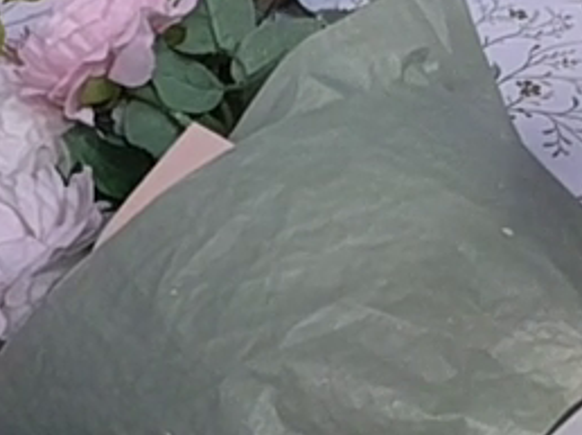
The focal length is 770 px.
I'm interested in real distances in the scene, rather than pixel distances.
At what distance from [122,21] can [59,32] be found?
0.069ft

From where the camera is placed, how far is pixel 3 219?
8.15 inches

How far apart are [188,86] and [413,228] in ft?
0.36

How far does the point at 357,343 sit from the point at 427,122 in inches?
3.39

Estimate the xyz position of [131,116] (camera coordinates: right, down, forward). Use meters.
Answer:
(-0.056, -0.036, 0.269)

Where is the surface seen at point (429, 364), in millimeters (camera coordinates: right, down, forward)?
(34, 36, 186)

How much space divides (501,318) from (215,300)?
74 millimetres

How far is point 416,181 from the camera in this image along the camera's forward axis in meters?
0.21

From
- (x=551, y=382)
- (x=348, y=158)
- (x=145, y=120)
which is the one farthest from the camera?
(x=145, y=120)

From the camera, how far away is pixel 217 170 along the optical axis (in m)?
0.20

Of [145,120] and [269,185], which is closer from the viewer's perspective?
[269,185]

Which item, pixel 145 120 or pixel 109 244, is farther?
pixel 145 120

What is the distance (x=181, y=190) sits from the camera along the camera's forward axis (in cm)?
20.2

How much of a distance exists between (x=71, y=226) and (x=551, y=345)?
136 mm

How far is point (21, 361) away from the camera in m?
0.20

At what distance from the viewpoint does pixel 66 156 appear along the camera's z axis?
0.26 m

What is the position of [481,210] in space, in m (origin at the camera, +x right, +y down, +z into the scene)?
(0.054, -0.002, 0.213)

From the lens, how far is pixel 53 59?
9.62 inches

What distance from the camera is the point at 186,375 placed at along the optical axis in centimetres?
18.4

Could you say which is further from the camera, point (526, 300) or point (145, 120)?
point (145, 120)

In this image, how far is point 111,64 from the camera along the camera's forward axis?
0.25 meters

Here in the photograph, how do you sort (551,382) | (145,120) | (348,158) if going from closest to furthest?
(551,382) → (348,158) → (145,120)

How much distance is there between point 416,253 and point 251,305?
1.81 inches
